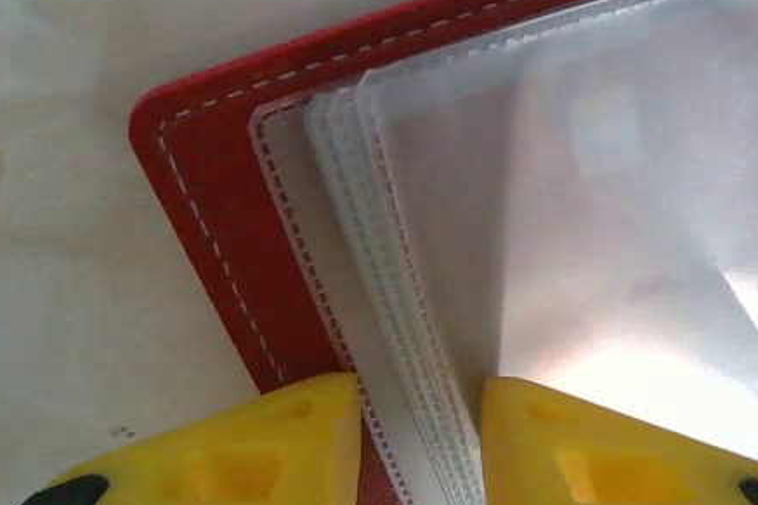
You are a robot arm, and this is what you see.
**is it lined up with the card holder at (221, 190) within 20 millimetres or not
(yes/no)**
no

